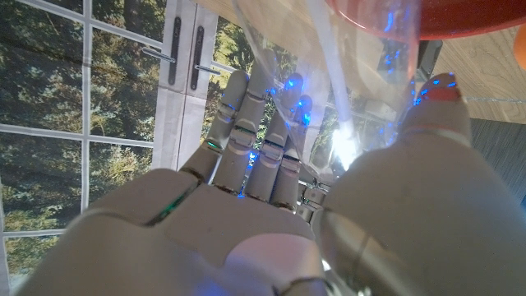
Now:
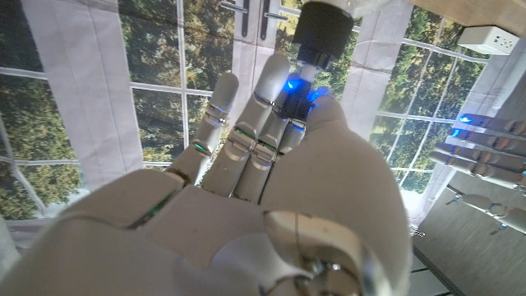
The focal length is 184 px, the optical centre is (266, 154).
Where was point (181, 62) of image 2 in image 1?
[84, 104]
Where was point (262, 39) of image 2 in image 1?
[192, 89]
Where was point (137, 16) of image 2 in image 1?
[18, 45]
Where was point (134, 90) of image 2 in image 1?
[1, 134]
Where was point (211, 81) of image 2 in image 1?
[127, 128]
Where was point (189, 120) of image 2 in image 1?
[91, 173]
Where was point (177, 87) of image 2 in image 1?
[75, 133]
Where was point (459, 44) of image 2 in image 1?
[366, 111]
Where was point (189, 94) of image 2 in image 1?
[94, 142]
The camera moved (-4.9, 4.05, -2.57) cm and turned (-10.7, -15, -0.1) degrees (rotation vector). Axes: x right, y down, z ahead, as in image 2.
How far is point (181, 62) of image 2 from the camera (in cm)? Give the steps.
In image 1: (84, 104)
Lens distortion: small, but non-square pixels can throw off triangulation
Depth: about 44.3 cm
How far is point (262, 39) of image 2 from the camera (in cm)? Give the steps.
In image 1: (192, 89)
Lens distortion: small, but non-square pixels can throw off triangulation
Depth: about 45.6 cm
